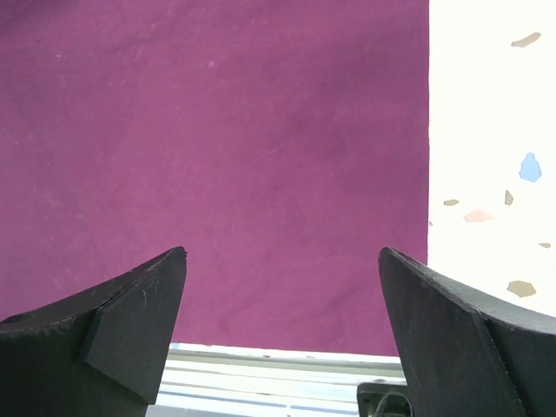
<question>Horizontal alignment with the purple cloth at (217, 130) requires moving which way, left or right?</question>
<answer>left</answer>
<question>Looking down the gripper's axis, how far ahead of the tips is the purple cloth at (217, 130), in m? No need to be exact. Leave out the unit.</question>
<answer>0.13</answer>
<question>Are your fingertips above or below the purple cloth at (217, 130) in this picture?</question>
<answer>below</answer>
